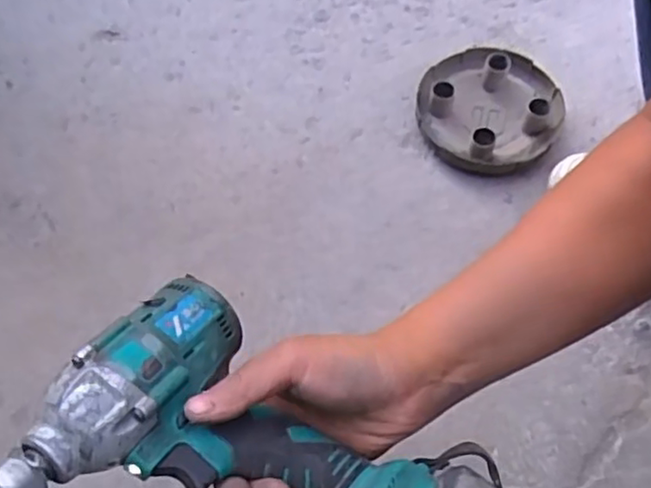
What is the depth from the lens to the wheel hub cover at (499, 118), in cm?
68.5
